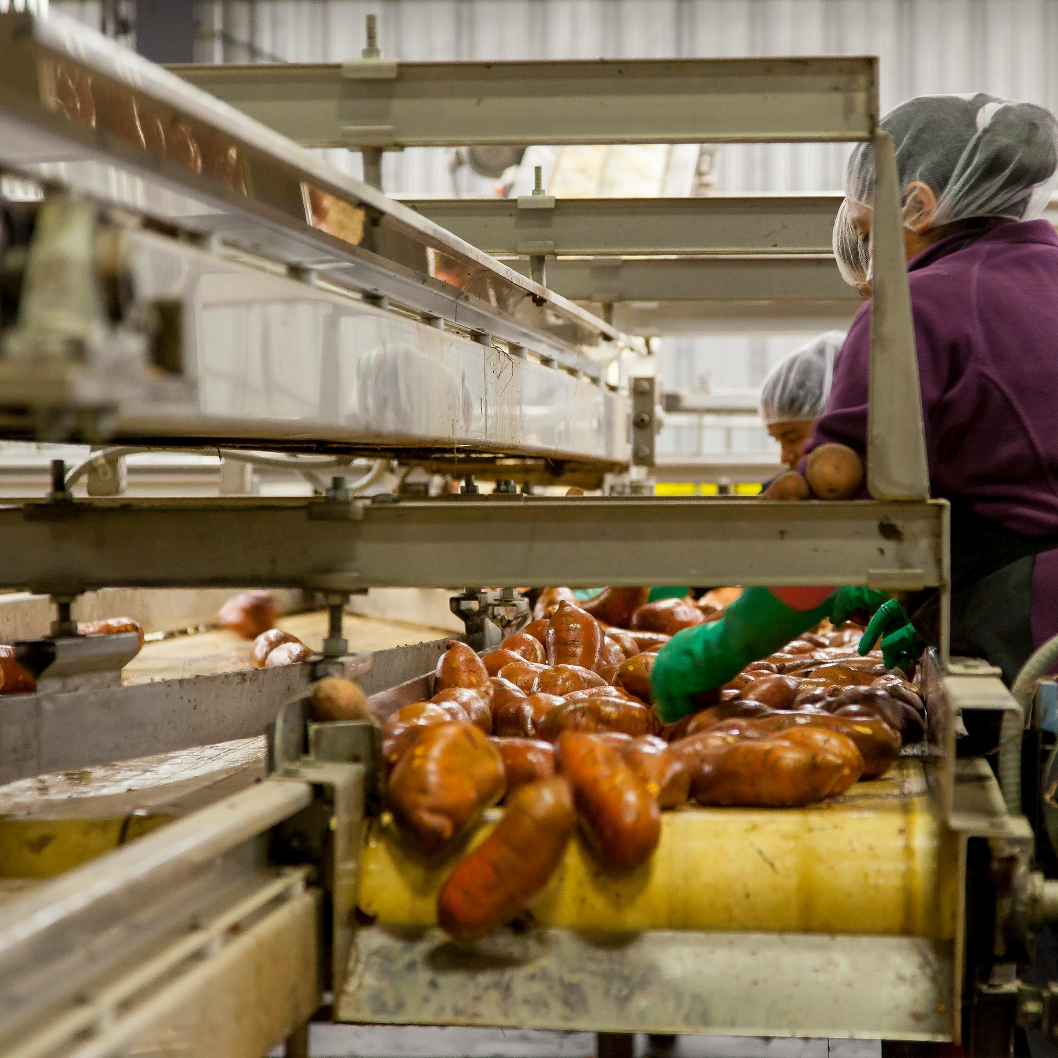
shallower of the stainless steel rail at column 206, row 172 and the green rubber glove at column 739, row 644: The stainless steel rail
shallower of the woman in purple sweatshirt at column 1022, row 390 and the roller at column 725, row 873: The roller
the sweet potato at column 852, row 728 observed depth: 1.9 m
the roller at column 725, row 873 → the stainless steel rail at column 206, row 172 length: 0.9 m
object length the roller at column 725, row 873: 0.6 m
3D distance between the green rubber glove at column 739, row 644 and the sweet potato at column 852, row 728: 0.2 m
the sweet potato at column 852, row 728 longest dimension: 0.2 m
